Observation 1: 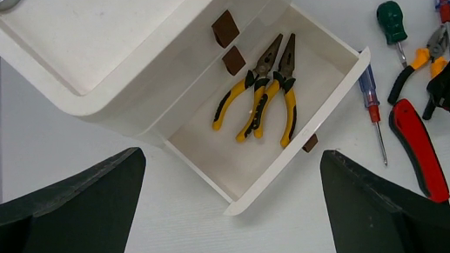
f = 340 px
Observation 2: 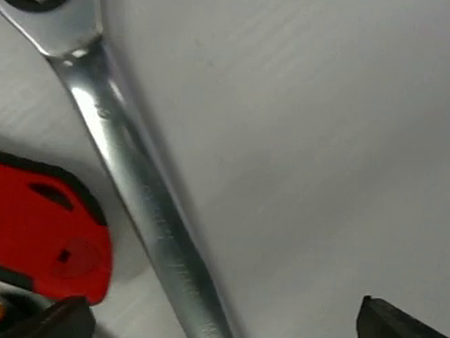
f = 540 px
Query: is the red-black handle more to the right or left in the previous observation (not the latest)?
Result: right
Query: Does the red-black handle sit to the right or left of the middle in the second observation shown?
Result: left
